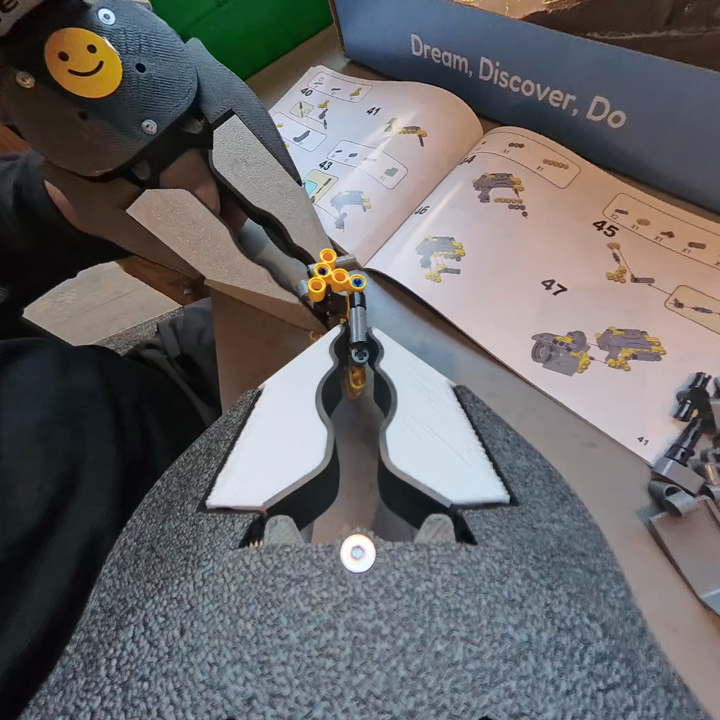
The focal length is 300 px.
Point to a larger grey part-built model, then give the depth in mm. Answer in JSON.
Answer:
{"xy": [689, 467], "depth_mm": 130}

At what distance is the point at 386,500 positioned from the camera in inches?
3.02

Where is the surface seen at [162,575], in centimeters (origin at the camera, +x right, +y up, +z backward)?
(-3.4, -3.7, -5.2)

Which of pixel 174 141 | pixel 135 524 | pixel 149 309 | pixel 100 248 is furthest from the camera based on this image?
pixel 149 309

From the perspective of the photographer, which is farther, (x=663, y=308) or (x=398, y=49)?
(x=398, y=49)

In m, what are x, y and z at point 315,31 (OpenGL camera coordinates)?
(-0.043, 0.317, -0.292)

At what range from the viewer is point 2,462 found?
17.4cm

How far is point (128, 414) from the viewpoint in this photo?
0.230m

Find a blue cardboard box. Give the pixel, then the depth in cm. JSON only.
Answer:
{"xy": [526, 89], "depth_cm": 17.9}

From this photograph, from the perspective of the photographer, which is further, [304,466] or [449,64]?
[449,64]

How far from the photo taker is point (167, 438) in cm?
24.8

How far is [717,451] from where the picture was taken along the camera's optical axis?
0.128m

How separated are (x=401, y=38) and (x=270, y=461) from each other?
291 mm

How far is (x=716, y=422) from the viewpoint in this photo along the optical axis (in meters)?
0.128

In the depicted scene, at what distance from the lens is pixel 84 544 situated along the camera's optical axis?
17.6 cm

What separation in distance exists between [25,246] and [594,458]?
38.7 centimetres

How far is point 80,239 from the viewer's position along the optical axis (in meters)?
0.213

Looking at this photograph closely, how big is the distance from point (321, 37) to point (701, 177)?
333mm

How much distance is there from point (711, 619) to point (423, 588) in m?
0.157
